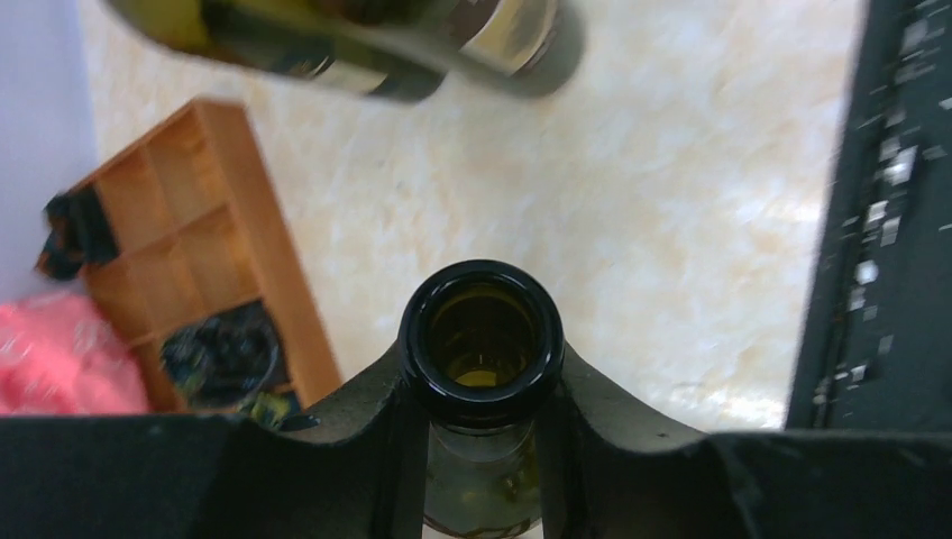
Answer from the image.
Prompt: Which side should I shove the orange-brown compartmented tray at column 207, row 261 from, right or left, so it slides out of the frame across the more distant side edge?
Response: left

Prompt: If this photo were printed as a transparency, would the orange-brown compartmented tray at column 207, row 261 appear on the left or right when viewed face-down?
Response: right

